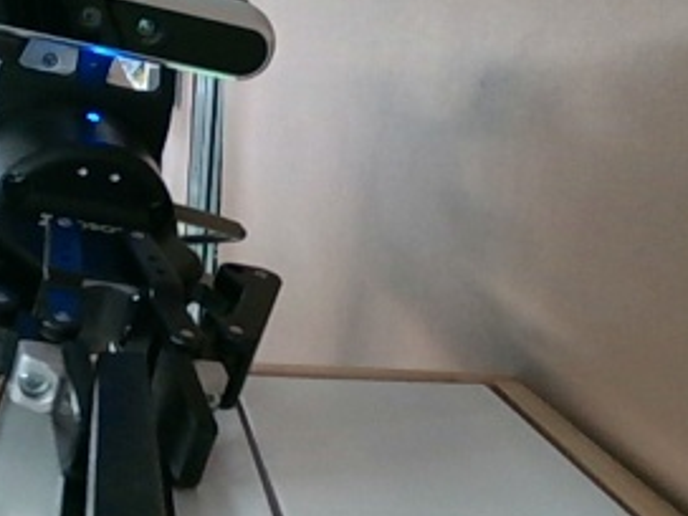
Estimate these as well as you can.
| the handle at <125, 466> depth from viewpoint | 18 cm |
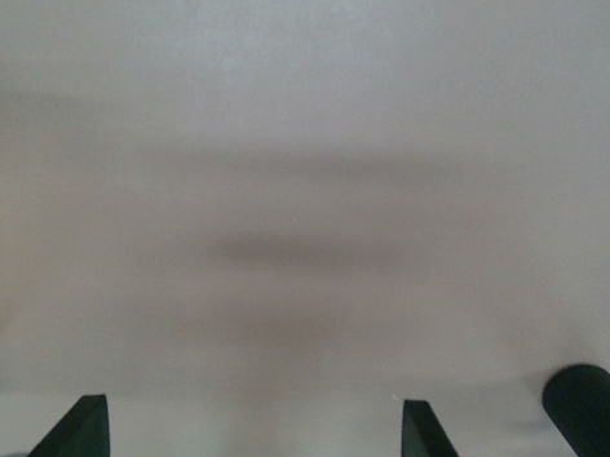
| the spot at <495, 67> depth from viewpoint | 53 cm |
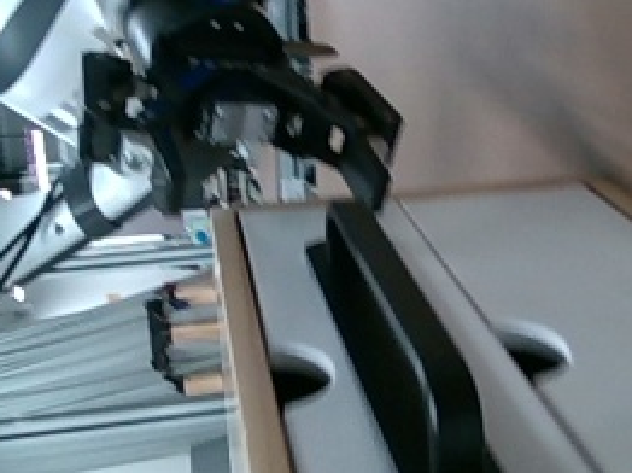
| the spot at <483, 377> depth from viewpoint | 29 cm |
